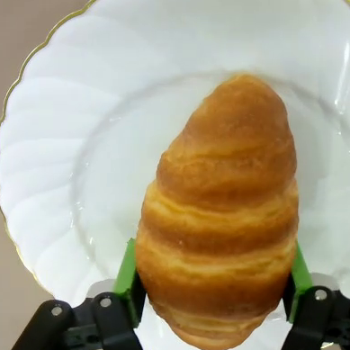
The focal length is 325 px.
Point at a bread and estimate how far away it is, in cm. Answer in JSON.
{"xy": [220, 204], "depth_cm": 10.1}
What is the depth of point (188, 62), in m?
0.11
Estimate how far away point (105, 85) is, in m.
0.12
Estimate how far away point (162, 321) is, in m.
0.17
